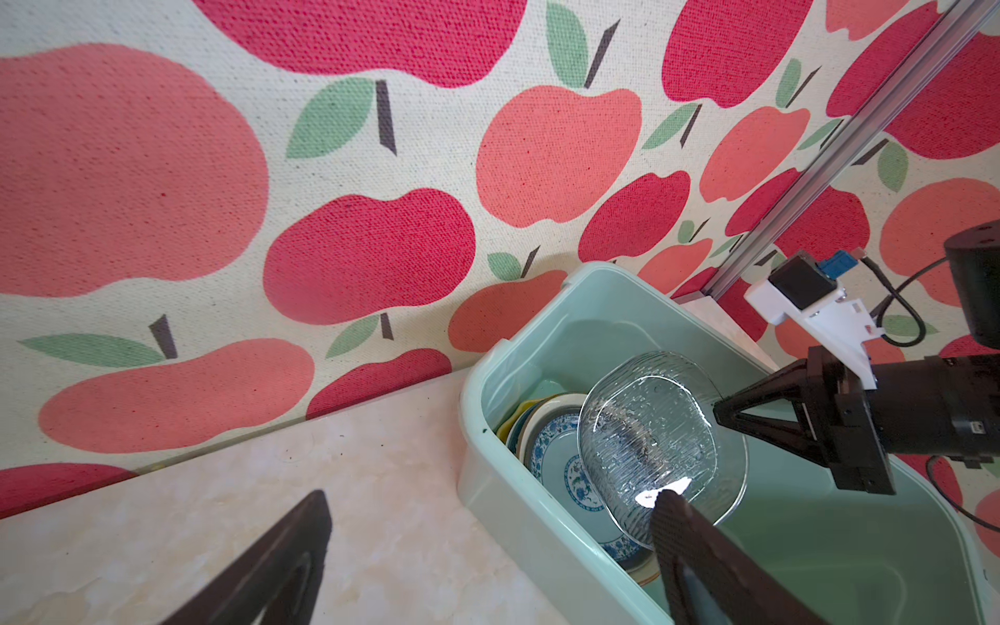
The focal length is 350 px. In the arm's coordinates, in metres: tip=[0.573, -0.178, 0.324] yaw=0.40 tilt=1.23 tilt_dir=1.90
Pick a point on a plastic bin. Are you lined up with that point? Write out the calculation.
Plastic bin: pixel (876, 558)
Where the gripper would land if it went straight down: (421, 616)
Offset right in the picture ≈ 0.374 m
Offset up in the picture ≈ 0.031 m
Picture right, in the arm's axes = (cos(yaw), sin(yaw)) = (cos(0.40), sin(0.40)) = (0.921, 0.389)
Picture up, in the arm's axes = (-sin(yaw), cos(yaw)) = (-0.389, 0.921)
Move = offset right · picture right + offset up · picture up = 0.374 · (0.921, 0.389) + 0.031 · (-0.389, 0.921) = (0.332, 0.174) m
New position = tip + move = (0.573, -0.178) + (0.332, 0.174) = (0.905, -0.004) m
Length of the move = √(0.332² + 0.174²) = 0.375 m
Lined up (within 0.02 m)? 0.375 ≥ 0.02, so no
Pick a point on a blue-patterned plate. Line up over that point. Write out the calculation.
Blue-patterned plate: pixel (553, 463)
Where the gripper would land if it went straight down: (421, 616)
Offset right in the picture ≈ 0.123 m
Offset up in the picture ≈ 0.117 m
Picture right, in the arm's axes = (cos(yaw), sin(yaw)) = (cos(0.40), sin(0.40)) = (0.921, 0.389)
Picture up, in the arm's axes = (-sin(yaw), cos(yaw)) = (-0.389, 0.921)
Move = offset right · picture right + offset up · picture up = 0.123 · (0.921, 0.389) + 0.117 · (-0.389, 0.921) = (0.068, 0.156) m
New position = tip + move = (0.573, -0.178) + (0.068, 0.156) = (0.641, -0.022) m
Length of the move = √(0.068² + 0.156²) = 0.170 m
Already lined up (within 0.02 m)? 0.170 ≥ 0.02, so no
